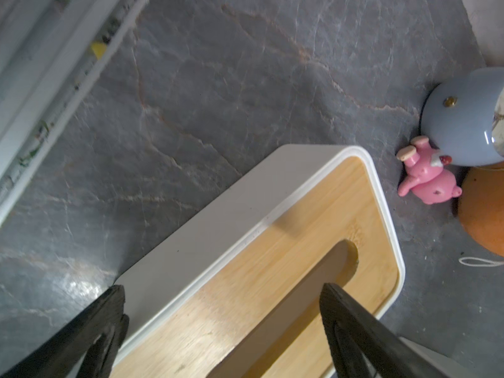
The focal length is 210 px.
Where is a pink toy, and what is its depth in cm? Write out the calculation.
Location: (430, 180)
Edge pixels: (412, 138), (433, 203)
Span in pixels = √((433 - 412)² + (203 - 138)²) = 68 px
True span ≈ 6.7 cm
Depth = focal length · true span / span in pixels = 210 · 6.7 / 68 = 20.7 cm
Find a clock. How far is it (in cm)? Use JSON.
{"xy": [474, 118], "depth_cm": 19.1}
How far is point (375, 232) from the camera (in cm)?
12.8
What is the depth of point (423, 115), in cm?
22.3
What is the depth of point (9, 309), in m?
0.121
